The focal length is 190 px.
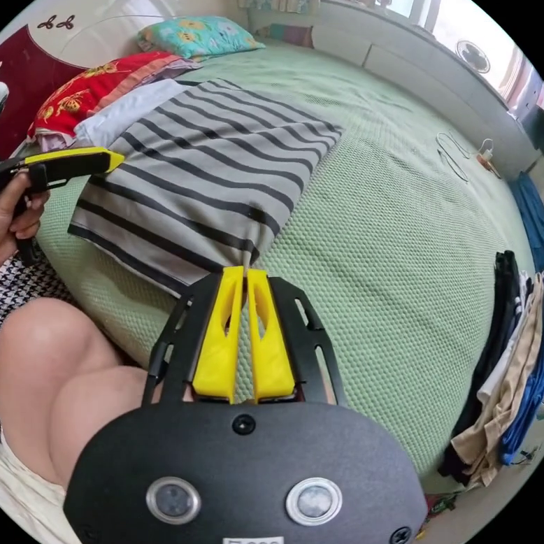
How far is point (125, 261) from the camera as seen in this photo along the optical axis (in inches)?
6.56

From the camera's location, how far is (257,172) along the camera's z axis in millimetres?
214

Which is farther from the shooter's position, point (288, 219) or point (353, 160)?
point (353, 160)

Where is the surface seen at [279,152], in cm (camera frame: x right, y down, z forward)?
(1.3, -15.9, 23.1)

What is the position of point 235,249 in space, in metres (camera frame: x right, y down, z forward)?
(-0.033, -0.021, 0.175)

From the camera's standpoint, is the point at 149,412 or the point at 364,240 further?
the point at 364,240

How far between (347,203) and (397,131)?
1.157 ft

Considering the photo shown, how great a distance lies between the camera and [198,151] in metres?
0.206

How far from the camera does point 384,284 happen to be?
207 millimetres

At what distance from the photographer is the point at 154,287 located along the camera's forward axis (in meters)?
0.182

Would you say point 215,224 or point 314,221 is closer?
point 215,224

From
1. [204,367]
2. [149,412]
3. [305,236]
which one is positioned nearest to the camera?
[149,412]

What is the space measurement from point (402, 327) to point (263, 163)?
0.255m

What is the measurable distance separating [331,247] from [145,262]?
0.201m

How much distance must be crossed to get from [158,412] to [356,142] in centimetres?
40.8

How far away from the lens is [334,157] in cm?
26.5

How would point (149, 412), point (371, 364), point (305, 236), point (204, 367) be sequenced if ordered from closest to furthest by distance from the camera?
point (149, 412), point (204, 367), point (371, 364), point (305, 236)

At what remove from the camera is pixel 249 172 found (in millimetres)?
212

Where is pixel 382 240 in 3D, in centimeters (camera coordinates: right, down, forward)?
(14.1, -3.9, 22.5)

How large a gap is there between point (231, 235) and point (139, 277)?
11.7 cm

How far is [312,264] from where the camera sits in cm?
21.0

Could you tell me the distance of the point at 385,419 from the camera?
0.154 metres

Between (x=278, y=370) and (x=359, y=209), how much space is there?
238 millimetres
